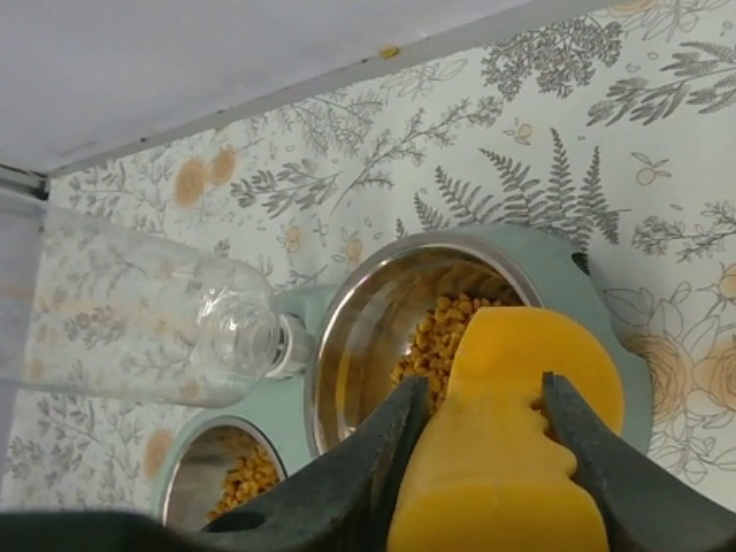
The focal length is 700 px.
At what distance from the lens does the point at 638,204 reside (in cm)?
29.9

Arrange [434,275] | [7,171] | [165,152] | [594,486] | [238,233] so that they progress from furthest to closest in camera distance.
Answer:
[7,171] → [165,152] → [238,233] → [434,275] → [594,486]

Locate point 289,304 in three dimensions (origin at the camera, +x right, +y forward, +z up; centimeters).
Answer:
(-3.7, 36.2, -1.5)

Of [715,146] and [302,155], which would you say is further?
[302,155]

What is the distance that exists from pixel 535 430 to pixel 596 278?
0.212 meters

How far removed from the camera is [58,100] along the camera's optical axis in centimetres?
58.3

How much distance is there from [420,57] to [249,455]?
250 millimetres

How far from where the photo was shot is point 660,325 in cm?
28.0

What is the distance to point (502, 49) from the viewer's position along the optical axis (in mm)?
372

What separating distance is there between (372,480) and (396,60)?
0.377 metres

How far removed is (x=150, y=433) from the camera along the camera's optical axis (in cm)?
52.8

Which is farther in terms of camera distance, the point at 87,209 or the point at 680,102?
the point at 87,209

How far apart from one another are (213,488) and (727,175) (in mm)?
322

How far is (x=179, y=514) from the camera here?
413 millimetres

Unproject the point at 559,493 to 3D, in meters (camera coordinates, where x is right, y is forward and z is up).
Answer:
(0.023, 0.079, -0.026)

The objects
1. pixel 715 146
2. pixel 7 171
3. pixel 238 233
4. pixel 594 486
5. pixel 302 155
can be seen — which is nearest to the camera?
pixel 594 486

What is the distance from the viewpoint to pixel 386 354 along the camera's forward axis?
0.344 meters

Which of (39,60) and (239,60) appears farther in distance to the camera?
(39,60)

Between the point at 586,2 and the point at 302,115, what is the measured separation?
20.8cm

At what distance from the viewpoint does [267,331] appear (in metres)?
0.342

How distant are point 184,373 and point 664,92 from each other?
24.4 cm

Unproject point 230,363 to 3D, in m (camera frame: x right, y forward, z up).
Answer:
(-0.061, 0.333, -0.041)

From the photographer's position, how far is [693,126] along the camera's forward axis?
0.288 meters
